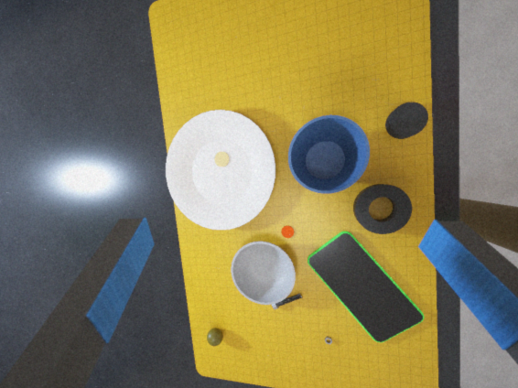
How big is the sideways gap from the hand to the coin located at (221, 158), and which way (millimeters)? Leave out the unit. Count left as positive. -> 56
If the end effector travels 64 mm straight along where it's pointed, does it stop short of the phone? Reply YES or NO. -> YES
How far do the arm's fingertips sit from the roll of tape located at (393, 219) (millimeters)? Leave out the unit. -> 271
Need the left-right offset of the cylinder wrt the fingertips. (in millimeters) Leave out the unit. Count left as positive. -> -173
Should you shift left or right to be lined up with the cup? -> right
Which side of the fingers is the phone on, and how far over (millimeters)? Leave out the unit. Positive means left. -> -150
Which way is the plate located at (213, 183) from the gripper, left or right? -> left
